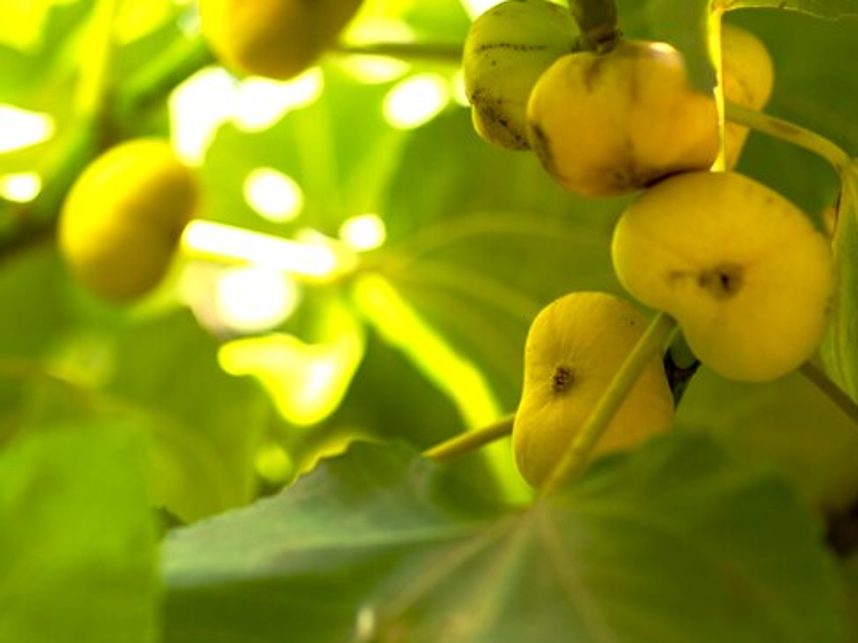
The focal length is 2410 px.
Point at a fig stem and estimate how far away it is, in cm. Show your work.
Position in the image: (610, 402)
Opposite edges: (548, 494), (668, 316)
Size in the image = sqrt((668 - 548)**2 + (494 - 316)**2) = 215 px
Actual size ~ 4.0 cm
Distance = focal length * actual size / size in the image = 2410 * 4.0 / 215 = 44.8 cm
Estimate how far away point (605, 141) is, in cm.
44.1
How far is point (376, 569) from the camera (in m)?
0.426
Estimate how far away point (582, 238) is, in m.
0.662
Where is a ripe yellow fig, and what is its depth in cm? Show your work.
Position in the image: (730, 270)
Opposite edges: (638, 198), (818, 344)
Size in the image = sqrt((818 - 638)**2 + (344 - 198)**2) = 232 px
Actual size ~ 4.3 cm
Distance = focal length * actual size / size in the image = 2410 * 4.3 / 232 = 44.7 cm
